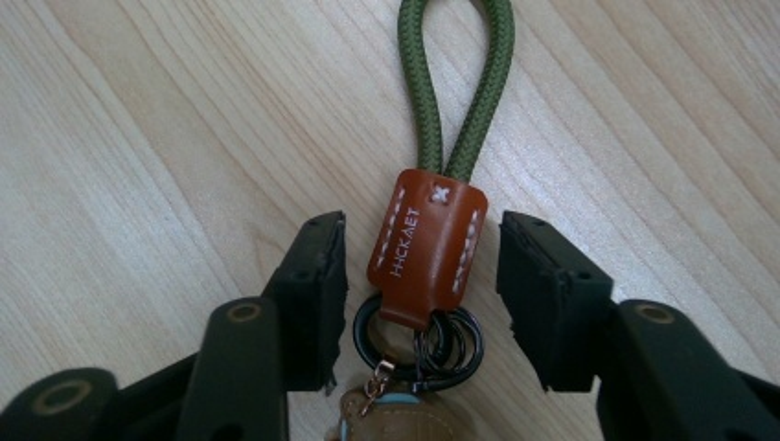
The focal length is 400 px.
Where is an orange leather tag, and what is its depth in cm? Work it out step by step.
Position in the image: (435, 217)
Edge pixels: (401, 324), (449, 179)
Span in the image = √((449 - 401)² + (324 - 179)²) = 153 px
Real span ≈ 3.9 cm
Distance = focal length · real span / span in the image = 400 · 3.9 / 153 = 10.2 cm
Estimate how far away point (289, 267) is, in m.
0.074
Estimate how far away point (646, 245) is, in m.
0.113
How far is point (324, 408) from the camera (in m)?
0.118
